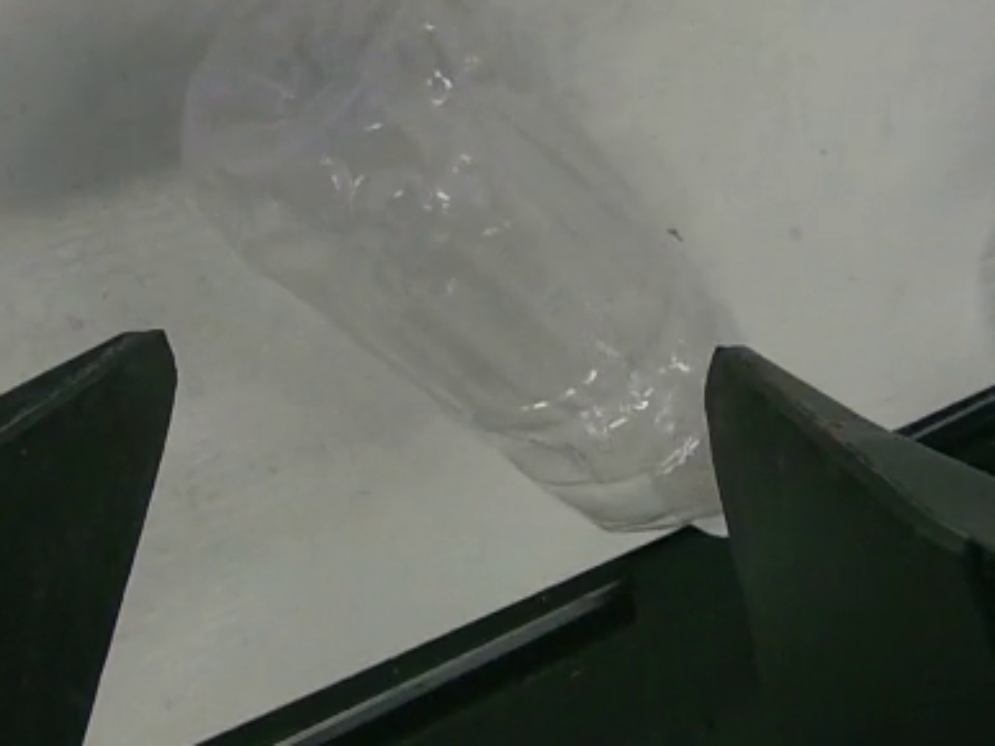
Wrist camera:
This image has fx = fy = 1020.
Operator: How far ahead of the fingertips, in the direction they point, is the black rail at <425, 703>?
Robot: 0.6 centimeters
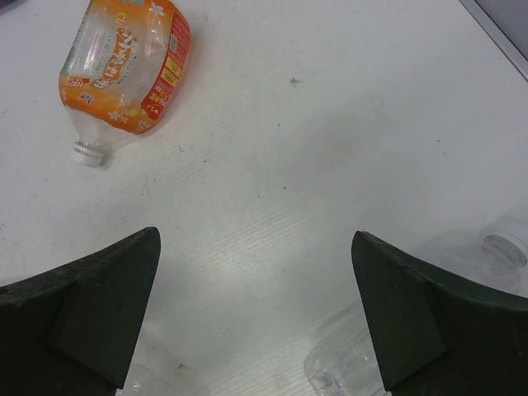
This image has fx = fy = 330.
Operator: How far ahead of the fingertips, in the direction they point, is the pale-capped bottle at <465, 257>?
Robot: 5.8 centimeters
